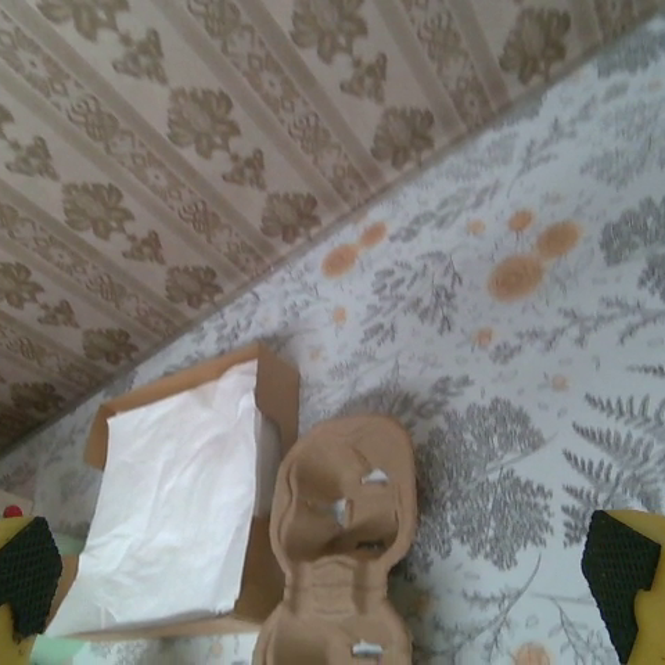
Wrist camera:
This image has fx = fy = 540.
- Where in the image do you see a cardboard cup carrier, and how far from the camera (in centimeters)?
- (x=340, y=534), 37.4 cm
- Is moving up or moving down in the wrist cam view what aims the gripper at the brown tray at (x=344, y=575)?
- The answer is down.
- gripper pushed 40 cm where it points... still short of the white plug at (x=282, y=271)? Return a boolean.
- I'd need a view that shows the white plug, and this one doesn't.
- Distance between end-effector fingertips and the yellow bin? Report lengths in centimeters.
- The camera can't see the yellow bin from here.
